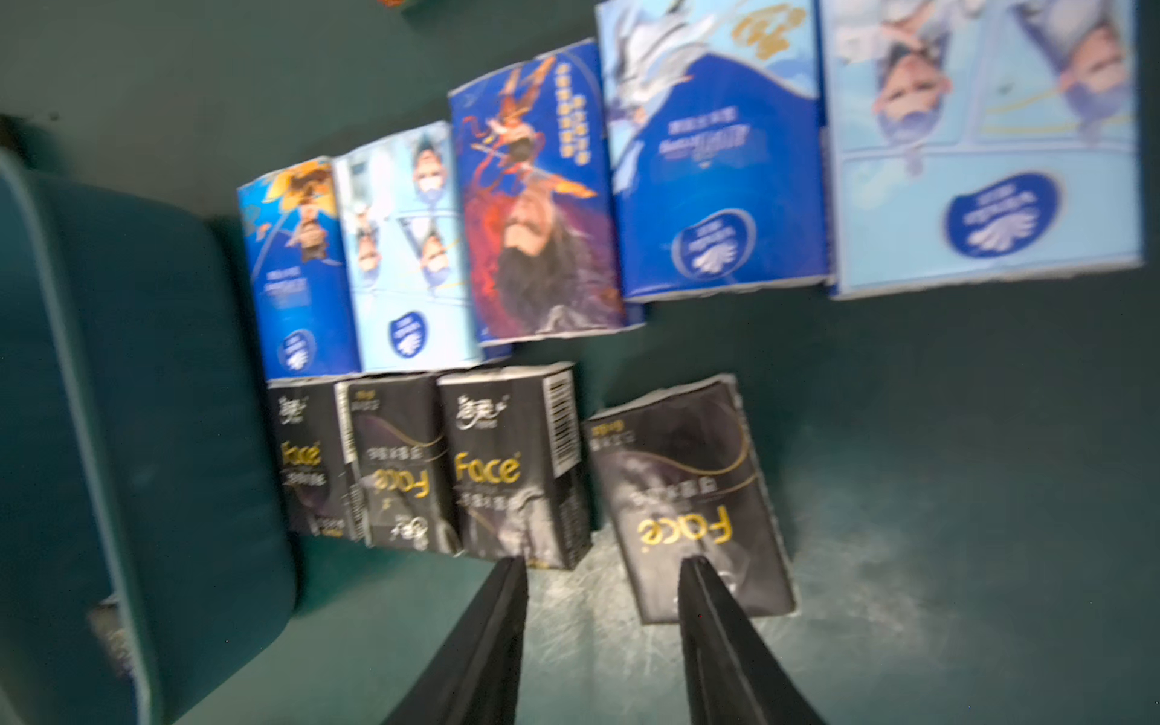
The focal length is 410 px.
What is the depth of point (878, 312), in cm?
11.4
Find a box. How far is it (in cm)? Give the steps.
Location: (674, 457)
Opposite edges: (616, 532), (766, 490)
Size in the image = √((766 − 616)² + (532 − 490)²) = 156 px
True size ≈ 4.5 cm
Distance from the camera = focal length × true size / size in the image = 410 × 4.5 / 156 = 11.8 cm
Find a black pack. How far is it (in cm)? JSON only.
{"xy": [509, 409], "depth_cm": 13.5}
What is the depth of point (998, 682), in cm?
11.2
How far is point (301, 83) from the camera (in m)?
0.186
